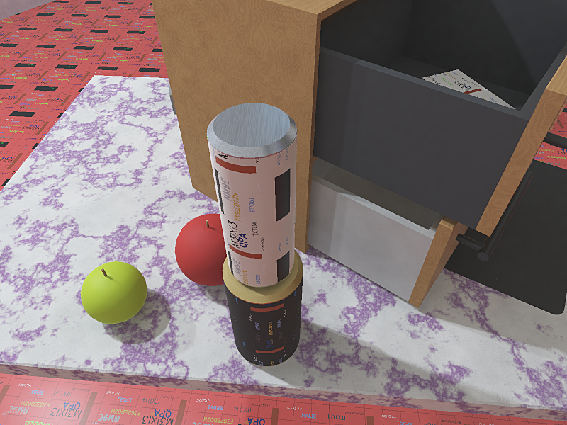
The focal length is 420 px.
Checking the point at (207, 166) against the can at (266, 316), the one with less depth is the can at (266, 316).
The z-distance from the camera to the point at (261, 233) is 10.7 inches.
Measured point to point, the point at (429, 70) and the can at (266, 316) are 14.6 inches apart.
The depth at the point at (216, 212) is 21.6 inches.
The point at (188, 416) is at a depth of 45.5 inches.
From where the picture was taken, the point at (429, 70) is about 20.2 inches away.
The 3D distance between the point at (356, 59) and the point at (188, 416) comes to 44.4 inches.
The distance from the camera to the point at (356, 59) is 12.6 inches.
